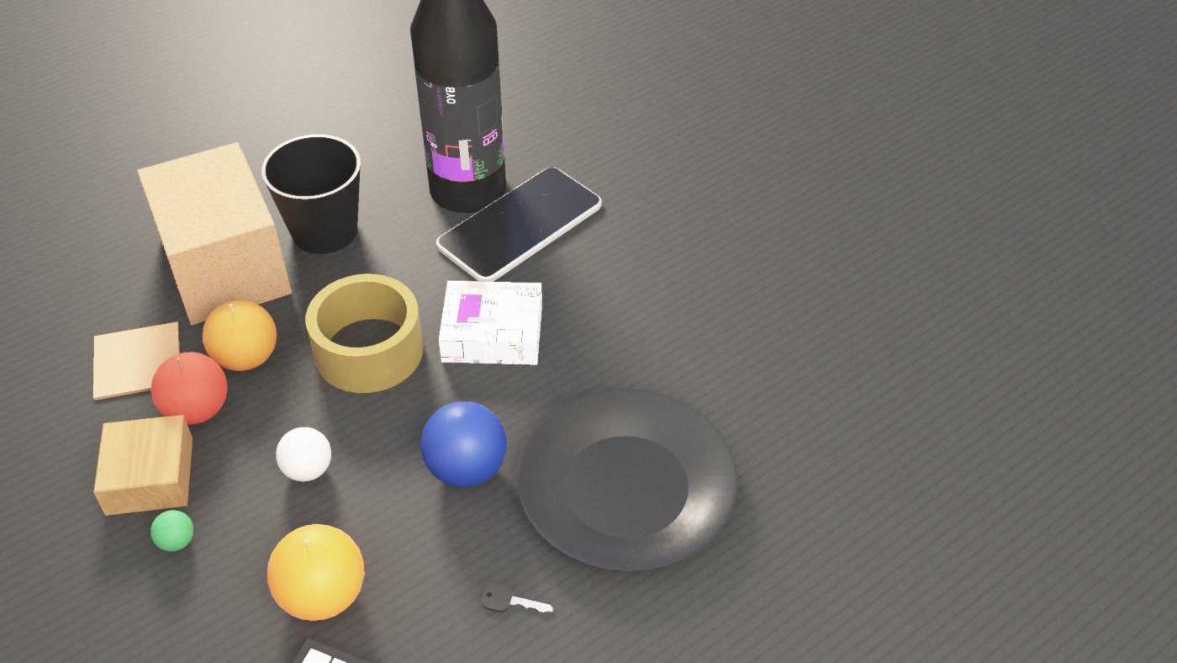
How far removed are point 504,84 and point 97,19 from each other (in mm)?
482

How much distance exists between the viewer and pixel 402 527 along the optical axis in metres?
0.978

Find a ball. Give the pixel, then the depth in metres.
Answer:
[303, 454], 0.978 metres

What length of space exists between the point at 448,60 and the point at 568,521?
0.410m

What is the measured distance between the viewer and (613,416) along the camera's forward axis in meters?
1.038

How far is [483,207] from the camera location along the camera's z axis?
1.218 m

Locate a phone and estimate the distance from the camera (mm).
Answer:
(518,225), 1195 mm

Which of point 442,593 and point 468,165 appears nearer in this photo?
point 442,593

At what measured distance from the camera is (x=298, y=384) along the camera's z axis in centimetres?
107.4

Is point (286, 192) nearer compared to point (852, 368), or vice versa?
point (852, 368)

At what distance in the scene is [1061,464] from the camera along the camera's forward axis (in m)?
1.021

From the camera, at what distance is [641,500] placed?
39.04 inches

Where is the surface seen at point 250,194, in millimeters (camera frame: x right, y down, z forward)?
(-296, -120, 1104)

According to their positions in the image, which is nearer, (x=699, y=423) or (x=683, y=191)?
(x=699, y=423)

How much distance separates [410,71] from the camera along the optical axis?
1368mm

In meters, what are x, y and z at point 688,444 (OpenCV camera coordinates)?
(0.082, 0.092, 1.020)

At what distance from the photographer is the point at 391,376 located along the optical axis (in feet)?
3.487

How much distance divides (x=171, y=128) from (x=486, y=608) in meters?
0.661

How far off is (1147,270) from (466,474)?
668 millimetres
